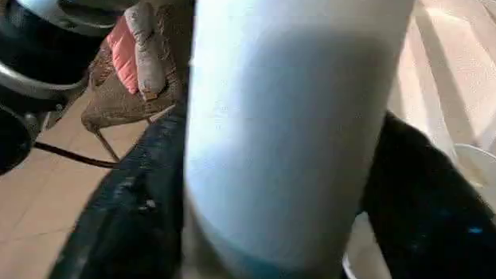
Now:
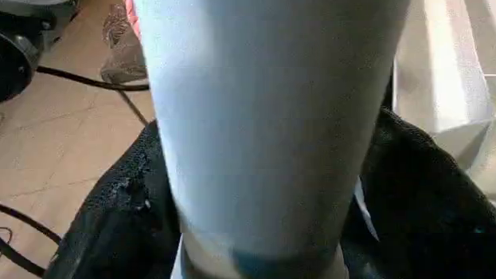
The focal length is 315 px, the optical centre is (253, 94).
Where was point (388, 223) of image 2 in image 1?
on the gripper
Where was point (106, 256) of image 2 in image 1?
on the gripper
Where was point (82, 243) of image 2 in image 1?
on the gripper
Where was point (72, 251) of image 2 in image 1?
on the gripper
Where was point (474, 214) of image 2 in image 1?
on the gripper
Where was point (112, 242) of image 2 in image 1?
on the gripper
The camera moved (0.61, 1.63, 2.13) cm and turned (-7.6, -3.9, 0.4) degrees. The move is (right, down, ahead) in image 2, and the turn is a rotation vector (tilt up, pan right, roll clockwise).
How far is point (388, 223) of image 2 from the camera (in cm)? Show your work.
In image 1: it moves with the camera, so can't triangulate
Depth by eye ~ 7.2 cm
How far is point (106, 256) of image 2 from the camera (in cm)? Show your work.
In image 1: it moves with the camera, so can't triangulate
Depth by eye ~ 5.7 cm
